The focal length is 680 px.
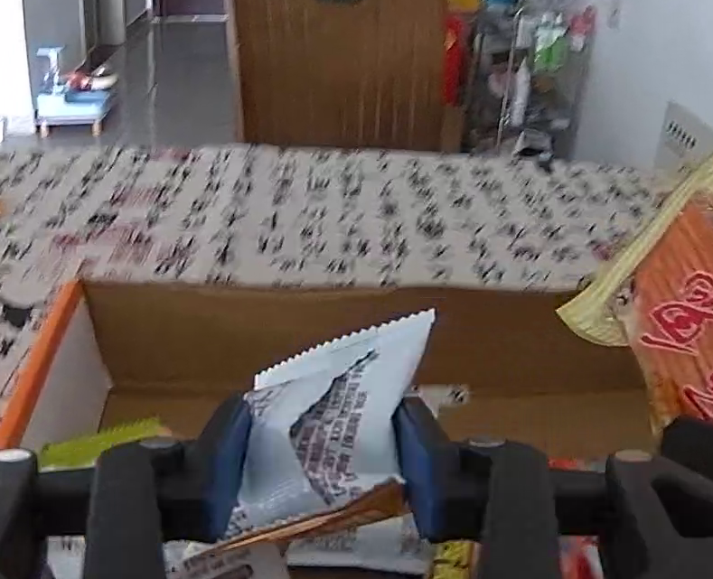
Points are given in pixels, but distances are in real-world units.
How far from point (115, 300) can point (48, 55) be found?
8.836 ft

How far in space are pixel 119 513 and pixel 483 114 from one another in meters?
2.22

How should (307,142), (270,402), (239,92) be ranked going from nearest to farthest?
(270,402)
(239,92)
(307,142)

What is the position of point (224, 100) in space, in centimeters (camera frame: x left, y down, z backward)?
(60.1, -86.1, -296.8)

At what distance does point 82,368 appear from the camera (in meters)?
0.29

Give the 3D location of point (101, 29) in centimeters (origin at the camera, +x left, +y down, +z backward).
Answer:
(147.2, -149.9, -351.6)

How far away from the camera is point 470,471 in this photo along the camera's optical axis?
10.3 centimetres

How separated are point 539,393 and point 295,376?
0.24m

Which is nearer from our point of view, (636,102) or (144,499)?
(144,499)

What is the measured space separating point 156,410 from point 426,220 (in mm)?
272

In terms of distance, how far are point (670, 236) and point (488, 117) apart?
2.02 metres

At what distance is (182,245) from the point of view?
0.46 m

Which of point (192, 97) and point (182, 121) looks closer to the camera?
point (182, 121)

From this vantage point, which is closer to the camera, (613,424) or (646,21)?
(613,424)

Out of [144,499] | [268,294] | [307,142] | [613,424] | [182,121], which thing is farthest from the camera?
[182,121]

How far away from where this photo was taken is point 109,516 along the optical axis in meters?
0.08

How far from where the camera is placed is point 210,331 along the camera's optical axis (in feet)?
1.03

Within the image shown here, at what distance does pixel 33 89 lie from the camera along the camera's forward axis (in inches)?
97.58

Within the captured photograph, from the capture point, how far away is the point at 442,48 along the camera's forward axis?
44.82 inches

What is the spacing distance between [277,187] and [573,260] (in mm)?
242

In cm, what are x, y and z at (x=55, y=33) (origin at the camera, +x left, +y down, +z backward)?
(135.9, -114.8, -268.9)

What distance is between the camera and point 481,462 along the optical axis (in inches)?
3.99

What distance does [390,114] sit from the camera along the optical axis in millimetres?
1167
